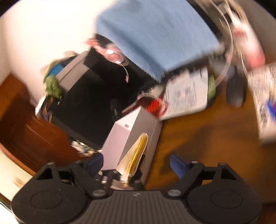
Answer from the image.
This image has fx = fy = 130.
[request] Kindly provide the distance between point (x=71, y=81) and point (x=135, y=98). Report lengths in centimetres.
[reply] about 36.4 centimetres
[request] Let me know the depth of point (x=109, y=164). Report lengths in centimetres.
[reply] about 53.4 centimetres
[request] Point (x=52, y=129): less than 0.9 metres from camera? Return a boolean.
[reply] false
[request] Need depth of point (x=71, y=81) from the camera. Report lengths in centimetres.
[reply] about 59.8 centimetres
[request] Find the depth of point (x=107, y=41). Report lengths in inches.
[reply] about 16.2 inches
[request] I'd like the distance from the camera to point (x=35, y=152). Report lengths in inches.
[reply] about 67.9 inches
